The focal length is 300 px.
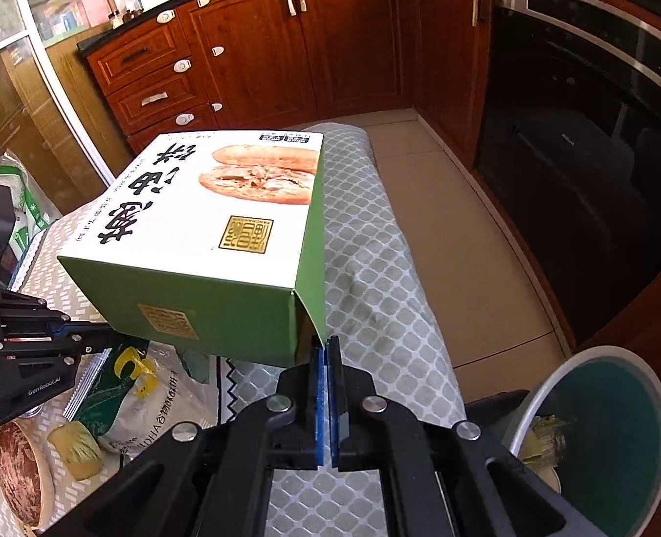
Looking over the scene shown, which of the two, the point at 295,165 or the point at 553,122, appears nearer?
the point at 295,165

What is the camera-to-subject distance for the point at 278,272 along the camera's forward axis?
3.37 inches

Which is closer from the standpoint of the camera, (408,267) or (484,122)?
(408,267)

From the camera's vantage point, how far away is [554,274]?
1.834 ft

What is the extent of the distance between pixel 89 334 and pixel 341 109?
1.232 meters

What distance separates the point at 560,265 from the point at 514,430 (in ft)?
1.750

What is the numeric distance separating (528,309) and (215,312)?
799 millimetres

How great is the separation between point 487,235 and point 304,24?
0.951 meters

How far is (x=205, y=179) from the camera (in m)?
0.111

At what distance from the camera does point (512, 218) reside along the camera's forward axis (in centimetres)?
70.6

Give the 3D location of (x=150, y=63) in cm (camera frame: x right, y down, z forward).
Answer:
(-67.0, -77.6, 78.2)

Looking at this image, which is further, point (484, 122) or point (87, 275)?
point (484, 122)

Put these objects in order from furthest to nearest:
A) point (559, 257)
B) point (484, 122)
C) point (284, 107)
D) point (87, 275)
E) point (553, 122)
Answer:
point (284, 107) > point (484, 122) > point (559, 257) > point (553, 122) > point (87, 275)

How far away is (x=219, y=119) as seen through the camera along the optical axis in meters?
1.064

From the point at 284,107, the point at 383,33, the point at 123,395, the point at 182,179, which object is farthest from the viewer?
the point at 284,107

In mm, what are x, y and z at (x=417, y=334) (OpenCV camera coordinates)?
(53, 40, 173)

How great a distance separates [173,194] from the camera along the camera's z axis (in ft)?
0.344

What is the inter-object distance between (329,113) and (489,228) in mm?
788

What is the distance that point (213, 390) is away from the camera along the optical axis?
0.561ft

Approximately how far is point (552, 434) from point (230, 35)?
52.60 inches

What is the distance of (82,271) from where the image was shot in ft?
0.287

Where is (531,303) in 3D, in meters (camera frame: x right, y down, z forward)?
(0.534, 0.091, 0.666)

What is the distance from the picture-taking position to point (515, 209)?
683 millimetres
